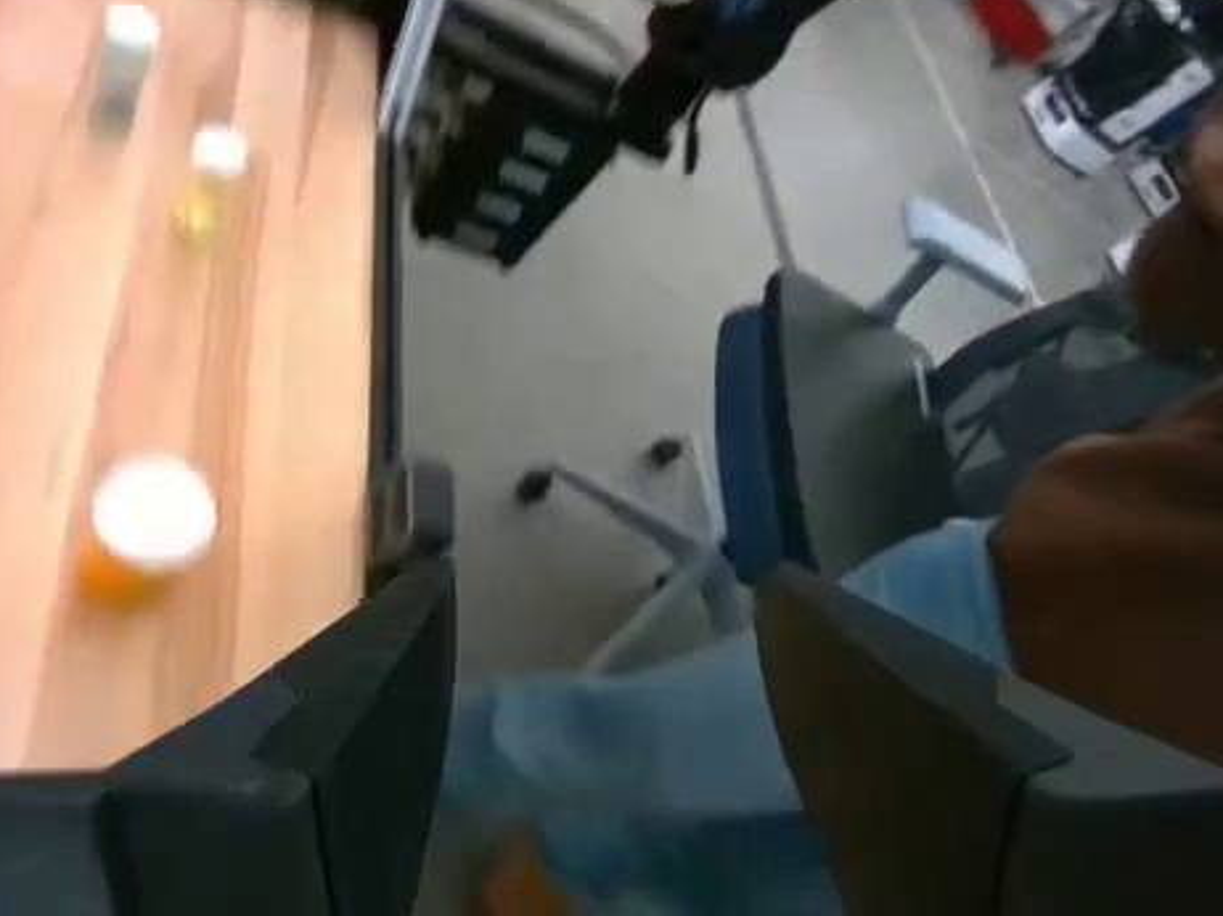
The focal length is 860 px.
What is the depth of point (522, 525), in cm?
160.8
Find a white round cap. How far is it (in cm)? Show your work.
Pixel: (157, 509)
Edges: (154, 456), (154, 573)
Apparent span = 573 - 456 = 117 px
Real span ≈ 4.8 cm
Distance = focal length · real span / apparent span = 860 · 4.8 / 117 = 35.3 cm
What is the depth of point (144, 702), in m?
0.36
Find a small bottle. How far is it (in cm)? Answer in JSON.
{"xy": [221, 146], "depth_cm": 43.9}
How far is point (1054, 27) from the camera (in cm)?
491.9
